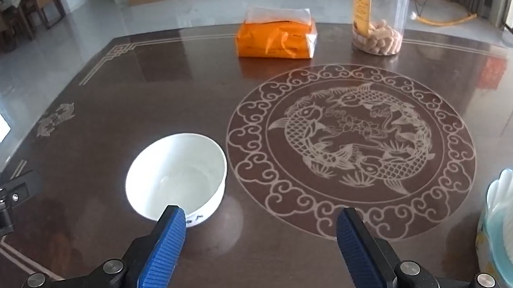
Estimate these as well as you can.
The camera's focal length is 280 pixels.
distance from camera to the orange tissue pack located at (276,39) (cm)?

Roughly 49.4 cm from the viewpoint.

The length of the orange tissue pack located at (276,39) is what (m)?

My estimate is 0.147 m.

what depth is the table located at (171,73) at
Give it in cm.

52.4 cm or so.

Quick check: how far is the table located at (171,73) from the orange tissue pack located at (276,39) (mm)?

Roughly 214 mm.

